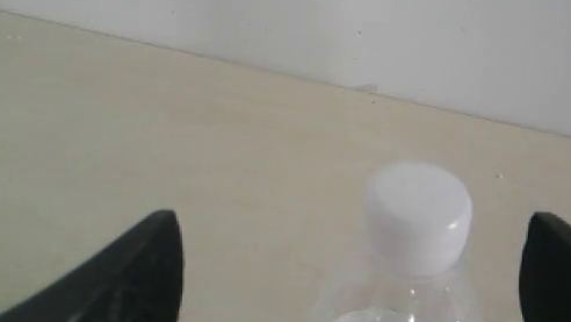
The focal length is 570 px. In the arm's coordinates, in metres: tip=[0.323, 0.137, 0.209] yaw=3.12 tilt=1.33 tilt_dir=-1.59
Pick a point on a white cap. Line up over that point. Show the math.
White cap: pixel (417, 206)
Going straight down, the gripper lands: below the image
Gap right in the image ≈ 0.017 m
Gap up in the image ≈ 0.034 m
Image right, in the arm's axes = (cos(yaw), sin(yaw)) = (cos(3.12), sin(3.12)) = (-1.000, 0.022)
Image up, in the arm's axes = (-sin(yaw), cos(yaw)) = (-0.022, -1.000)
Move = gap right × image right + gap up × image up = 0.017 × (-1.000, 0.022) + 0.034 × (-0.022, -1.000) = (-0.018, -0.034) m
Target = tip + move = (0.323, 0.137) + (-0.018, -0.034) = (0.305, 0.103) m
Length of the move = √((-0.018)² + (-0.034)²) = 0.038 m
Lined up already (within 0.02 m)? 0.038 ≥ 0.02, so no
